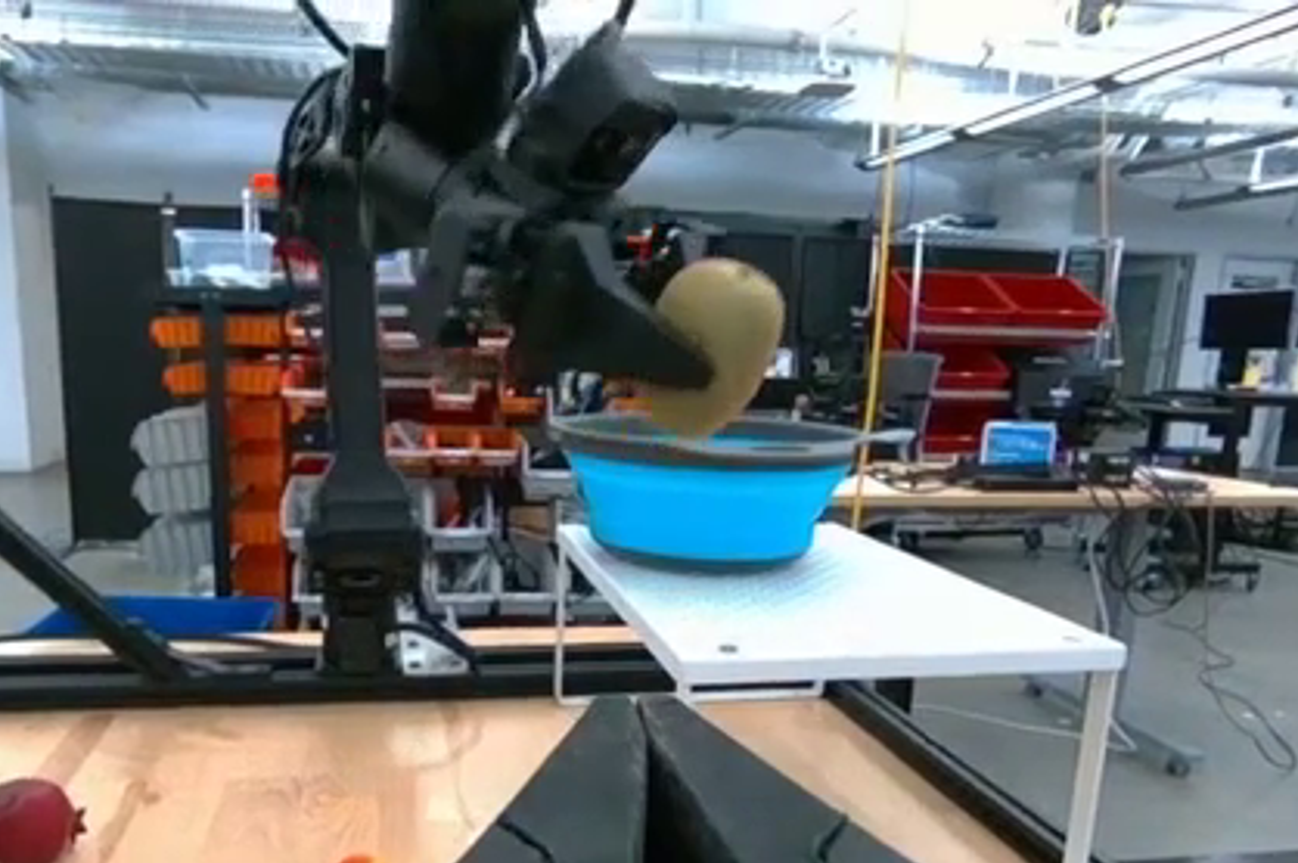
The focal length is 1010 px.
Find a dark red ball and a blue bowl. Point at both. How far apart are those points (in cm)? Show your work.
Dark red ball: at (26, 824), depth ≈ 50.1 cm
Blue bowl: at (703, 501), depth ≈ 56.3 cm
Offset in the image plane ≈ 38.6 cm
Depth offset = 56.3 - 50.1 = 6.2 cm
Straight-line distance = √(offset in the image plane² + depth offset²) = √(38.6² + 6.2²) = 39.1 cm
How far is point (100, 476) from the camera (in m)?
4.101
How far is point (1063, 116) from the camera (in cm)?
495.3
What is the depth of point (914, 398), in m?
3.775
